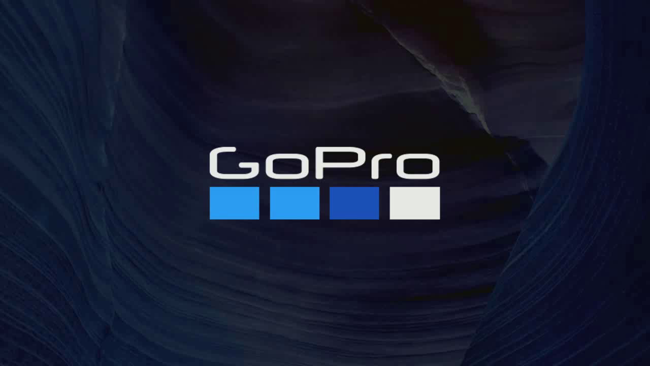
pixel 382,153 camera depth (inches)	5.2
camera depth of pixel 384,181 (inches)	5.3
pixel 251,153 observed depth (inches)	5.4
pixel 257,162 depth value (inches)	5.4
pixel 269,165 depth from viewpoint (inches)	5.4
